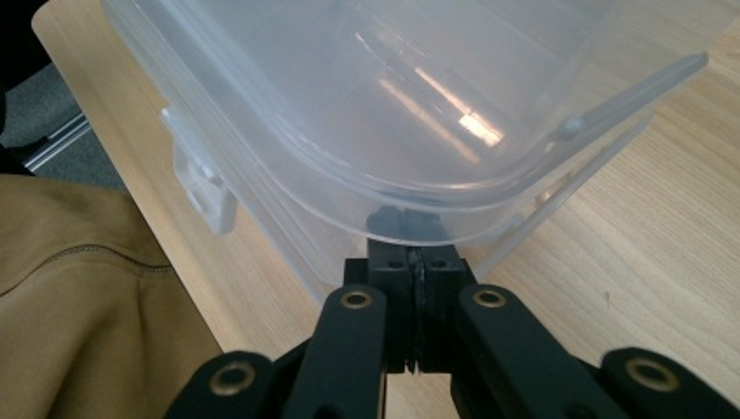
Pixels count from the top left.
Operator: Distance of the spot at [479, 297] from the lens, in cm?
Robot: 7.3 cm.
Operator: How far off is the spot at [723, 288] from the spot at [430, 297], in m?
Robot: 0.249 m.
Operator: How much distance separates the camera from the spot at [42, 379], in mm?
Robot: 206 mm.
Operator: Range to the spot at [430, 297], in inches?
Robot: 3.2 in.
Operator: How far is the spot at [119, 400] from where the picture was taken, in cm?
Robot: 23.2 cm.
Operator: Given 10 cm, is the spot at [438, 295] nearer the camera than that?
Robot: Yes.
